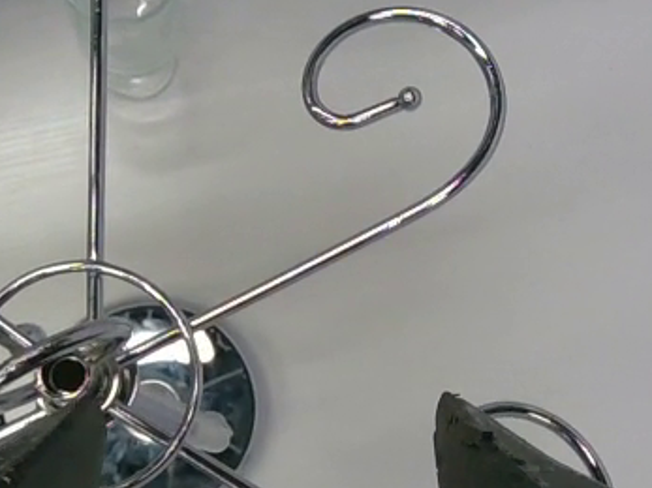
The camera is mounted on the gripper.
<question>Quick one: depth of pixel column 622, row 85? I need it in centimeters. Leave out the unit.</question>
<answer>58.8</answer>
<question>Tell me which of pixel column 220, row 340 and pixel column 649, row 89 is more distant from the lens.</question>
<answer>pixel column 649, row 89</answer>
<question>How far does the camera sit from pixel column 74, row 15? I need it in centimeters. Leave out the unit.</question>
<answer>52.5</answer>
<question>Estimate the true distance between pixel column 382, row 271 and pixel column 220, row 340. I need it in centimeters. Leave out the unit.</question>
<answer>12.4</answer>
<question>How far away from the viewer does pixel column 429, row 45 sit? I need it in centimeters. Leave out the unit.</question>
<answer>56.7</answer>
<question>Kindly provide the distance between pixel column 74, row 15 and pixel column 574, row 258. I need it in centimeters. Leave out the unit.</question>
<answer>39.8</answer>
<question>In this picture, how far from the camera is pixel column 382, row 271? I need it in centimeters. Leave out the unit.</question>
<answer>52.0</answer>
